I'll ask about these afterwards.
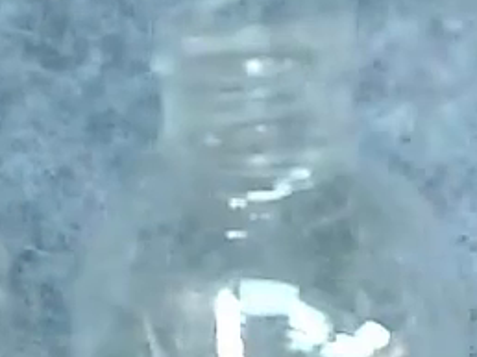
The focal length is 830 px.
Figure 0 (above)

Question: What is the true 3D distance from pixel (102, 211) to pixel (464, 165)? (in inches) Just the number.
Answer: 1.8

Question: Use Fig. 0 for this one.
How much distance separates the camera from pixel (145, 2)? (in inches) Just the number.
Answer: 3.8

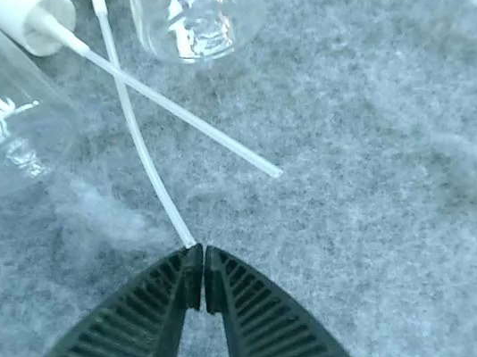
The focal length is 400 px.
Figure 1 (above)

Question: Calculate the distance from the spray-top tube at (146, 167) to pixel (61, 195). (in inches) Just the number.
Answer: 1.2

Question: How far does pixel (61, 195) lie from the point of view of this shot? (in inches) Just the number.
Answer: 5.6

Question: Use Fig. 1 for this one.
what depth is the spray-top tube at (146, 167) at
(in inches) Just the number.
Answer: 5.7

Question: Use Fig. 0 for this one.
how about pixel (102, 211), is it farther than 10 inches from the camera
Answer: no

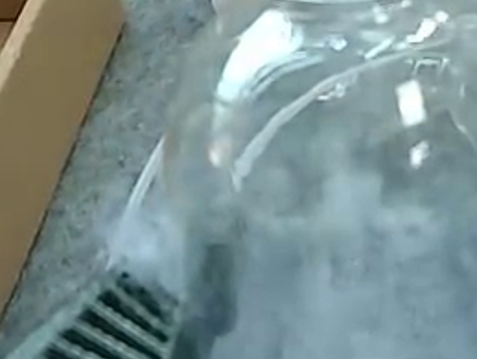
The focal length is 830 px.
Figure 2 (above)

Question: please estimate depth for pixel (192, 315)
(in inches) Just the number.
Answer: 4.5

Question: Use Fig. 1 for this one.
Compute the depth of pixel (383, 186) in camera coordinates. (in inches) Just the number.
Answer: 5.6

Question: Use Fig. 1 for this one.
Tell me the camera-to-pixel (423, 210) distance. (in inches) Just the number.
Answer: 5.6

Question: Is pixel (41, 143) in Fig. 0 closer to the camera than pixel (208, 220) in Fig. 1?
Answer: yes

